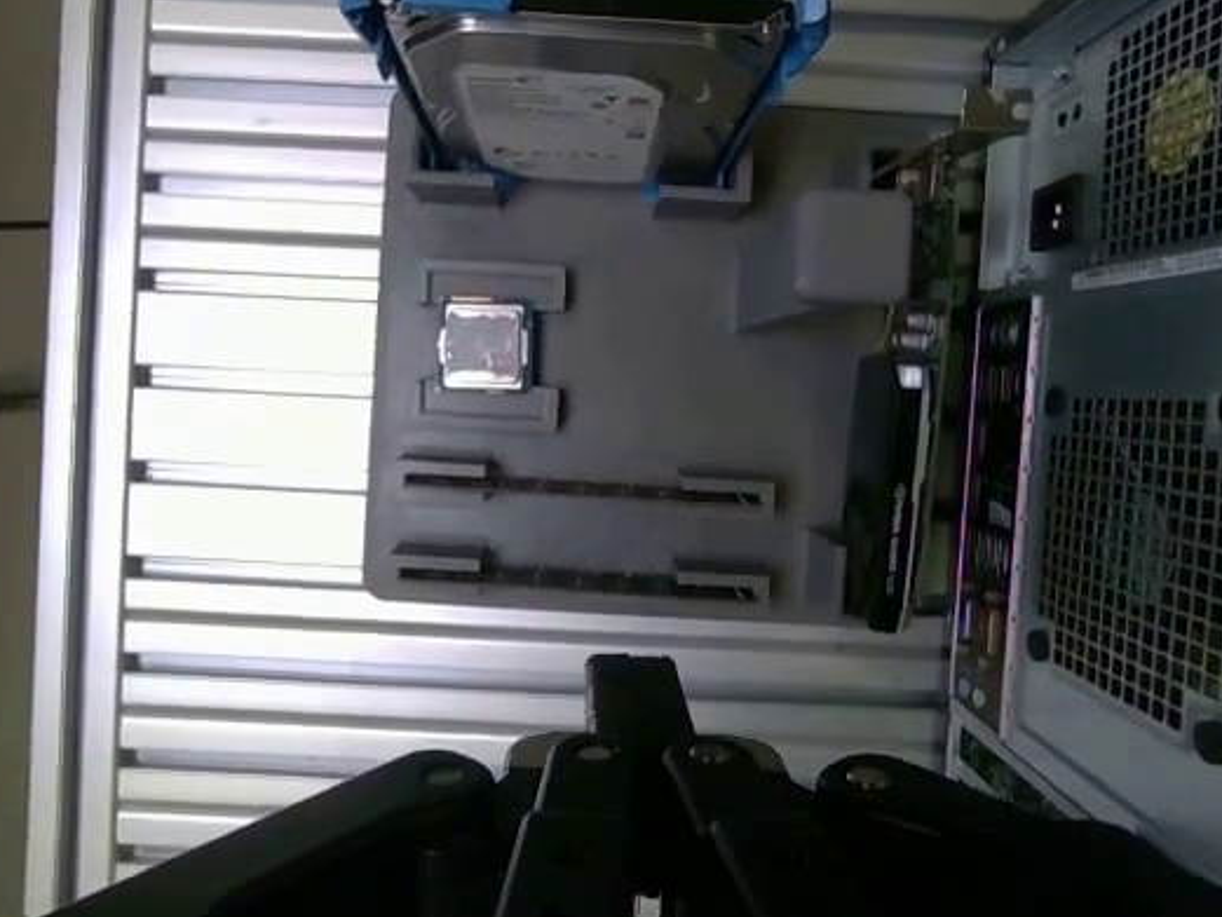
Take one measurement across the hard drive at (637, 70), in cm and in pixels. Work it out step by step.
True size ≈ 11.1 cm
Endpoints: (373, 48), (786, 83)
Size in pixels = √((786 - 373)² + (83 - 48)²) = 414 px
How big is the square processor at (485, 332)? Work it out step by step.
True size ≈ 3.4 cm
Endpoints: (485, 301), (485, 390)
Size in pixels = 390 - 301 = 89 px
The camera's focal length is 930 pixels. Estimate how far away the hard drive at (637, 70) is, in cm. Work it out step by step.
Depth = focal length · true size / size in pixels = 930 · 11.1 / 414 = 24.9 cm
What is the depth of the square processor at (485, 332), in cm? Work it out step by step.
Depth = focal length · true size / size in pixels = 930 · 3.4 / 89 = 35.5 cm
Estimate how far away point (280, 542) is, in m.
0.38
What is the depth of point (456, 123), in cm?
29.9
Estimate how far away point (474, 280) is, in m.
0.36
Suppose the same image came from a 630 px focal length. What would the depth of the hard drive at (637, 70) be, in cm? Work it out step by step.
Depth = focal length · true size / size in pixels = 630 · 11.1 / 414 = 16.9 cm
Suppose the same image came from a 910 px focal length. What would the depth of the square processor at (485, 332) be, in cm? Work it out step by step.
Depth = focal length · true size / size in pixels = 910 · 3.4 / 89 = 34.8 cm
